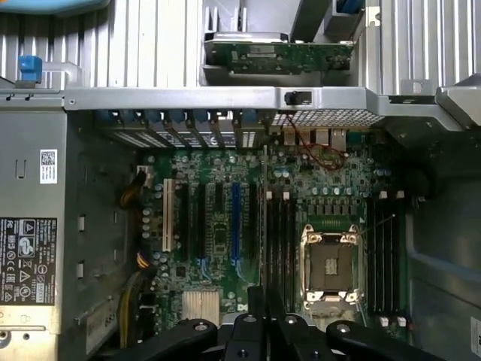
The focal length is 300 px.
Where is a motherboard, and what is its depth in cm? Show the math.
Pixel: (293, 214)
Endpoints: (142, 237), (400, 233)
Size in pixels = sqrt((400 - 142)^2 + (237 - 233)^2) = 258 px
Real size: about 31.3 cm
Depth = focal length * real size / size in pixels = 300 * 31.3 / 258 = 36.4 cm
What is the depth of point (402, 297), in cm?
35.5
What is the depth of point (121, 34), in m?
0.392
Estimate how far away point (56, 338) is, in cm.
21.4
